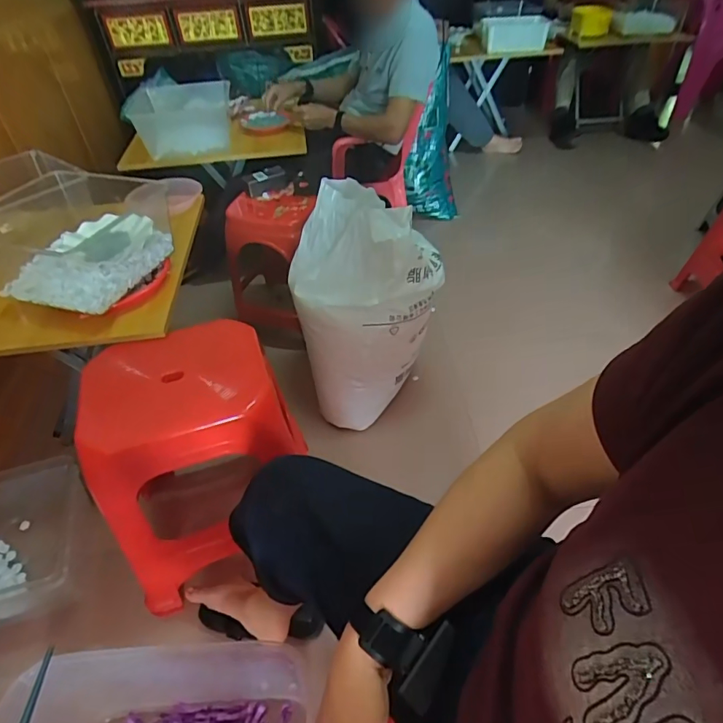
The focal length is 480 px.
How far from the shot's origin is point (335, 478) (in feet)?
2.089

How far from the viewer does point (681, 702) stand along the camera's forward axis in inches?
7.27

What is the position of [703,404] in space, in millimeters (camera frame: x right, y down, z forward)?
(161, 20, 225)

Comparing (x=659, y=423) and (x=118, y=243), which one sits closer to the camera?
(x=659, y=423)

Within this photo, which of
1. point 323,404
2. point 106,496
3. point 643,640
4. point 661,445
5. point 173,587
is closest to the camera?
point 643,640

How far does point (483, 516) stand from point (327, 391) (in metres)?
0.913

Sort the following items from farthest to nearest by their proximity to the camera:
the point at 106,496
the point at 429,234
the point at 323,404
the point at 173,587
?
1. the point at 429,234
2. the point at 323,404
3. the point at 173,587
4. the point at 106,496

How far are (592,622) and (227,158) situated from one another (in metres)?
1.800

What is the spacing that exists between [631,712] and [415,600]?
0.748 feet

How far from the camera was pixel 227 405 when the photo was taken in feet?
2.853

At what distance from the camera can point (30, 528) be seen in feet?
3.679

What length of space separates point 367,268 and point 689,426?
0.842 metres

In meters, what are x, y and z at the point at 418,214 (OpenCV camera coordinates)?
(0.260, -0.666, 2.166)

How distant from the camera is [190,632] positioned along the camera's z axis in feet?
3.695

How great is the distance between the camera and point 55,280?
936 mm

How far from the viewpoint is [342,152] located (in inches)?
68.23

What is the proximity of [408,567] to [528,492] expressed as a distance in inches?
4.79

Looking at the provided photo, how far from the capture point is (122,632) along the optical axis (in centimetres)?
113.2

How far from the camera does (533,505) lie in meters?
0.412

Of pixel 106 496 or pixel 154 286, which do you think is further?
pixel 154 286

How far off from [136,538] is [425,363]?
903 mm

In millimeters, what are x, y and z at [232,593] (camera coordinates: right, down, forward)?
(-255, 460, 946)

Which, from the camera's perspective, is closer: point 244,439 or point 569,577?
point 569,577
